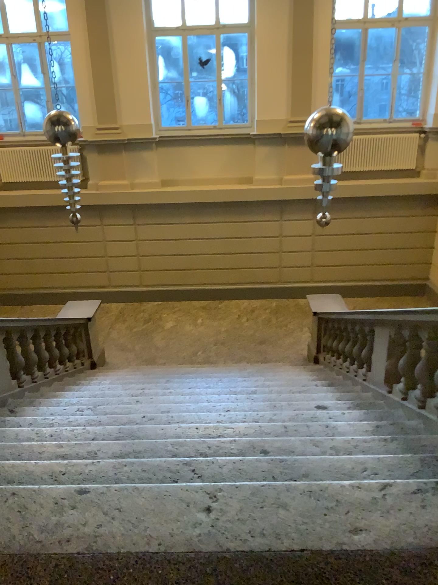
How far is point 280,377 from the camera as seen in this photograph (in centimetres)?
499

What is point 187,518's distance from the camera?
74.8 inches

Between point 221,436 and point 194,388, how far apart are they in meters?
1.76

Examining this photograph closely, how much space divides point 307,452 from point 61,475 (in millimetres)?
1239

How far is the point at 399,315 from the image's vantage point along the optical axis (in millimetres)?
3488

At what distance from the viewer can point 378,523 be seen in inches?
73.0

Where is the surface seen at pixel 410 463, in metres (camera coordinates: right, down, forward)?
(0.93, 0.86, 2.33)

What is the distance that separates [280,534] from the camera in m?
1.82

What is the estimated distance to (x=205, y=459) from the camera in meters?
2.50

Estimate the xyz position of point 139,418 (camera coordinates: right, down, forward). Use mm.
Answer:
(-568, 949, 3479)

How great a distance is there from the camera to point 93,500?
2.02 metres

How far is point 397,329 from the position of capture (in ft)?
12.3

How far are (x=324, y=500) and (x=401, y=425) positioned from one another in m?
1.24

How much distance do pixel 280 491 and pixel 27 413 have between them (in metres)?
2.36

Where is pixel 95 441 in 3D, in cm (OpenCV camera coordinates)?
(-72, 92, 286)

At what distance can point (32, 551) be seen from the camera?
1.78 m
